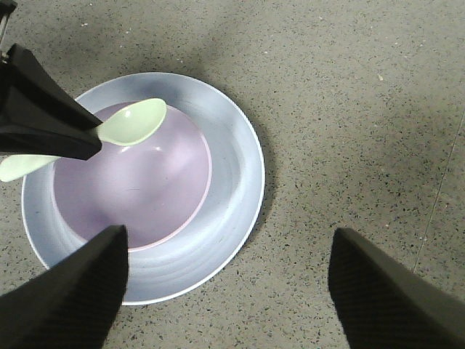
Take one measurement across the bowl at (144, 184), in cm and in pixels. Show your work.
Real span ~ 12.7 cm
Edge pixels: (64, 223), (209, 153)
Apparent span = sqrt((209 - 64)**2 + (223 - 153)**2) = 161 px
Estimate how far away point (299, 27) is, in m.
0.435
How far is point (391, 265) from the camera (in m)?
0.093
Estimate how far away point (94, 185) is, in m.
0.338
